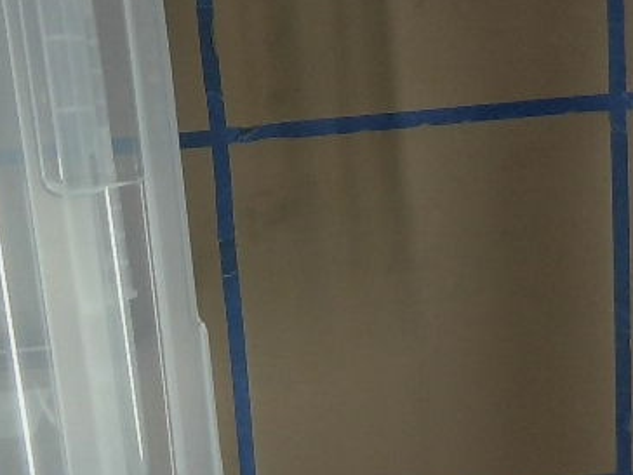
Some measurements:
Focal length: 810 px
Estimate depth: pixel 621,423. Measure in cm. Depth: 52.7 cm.
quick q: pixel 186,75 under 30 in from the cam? Yes
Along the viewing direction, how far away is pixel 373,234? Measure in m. It's about 0.491 m away.
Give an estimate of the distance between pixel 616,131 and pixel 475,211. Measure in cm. Roughly 9.4 cm.
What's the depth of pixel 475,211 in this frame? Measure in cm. 49.5 cm or so.
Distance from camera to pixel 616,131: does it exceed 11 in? Yes
